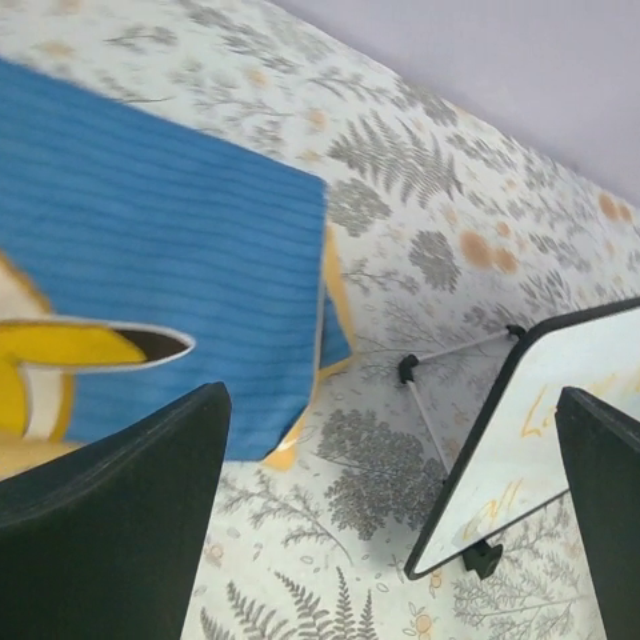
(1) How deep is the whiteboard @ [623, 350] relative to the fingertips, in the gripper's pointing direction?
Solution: 135 mm
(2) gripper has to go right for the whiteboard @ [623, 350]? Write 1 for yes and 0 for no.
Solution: 1
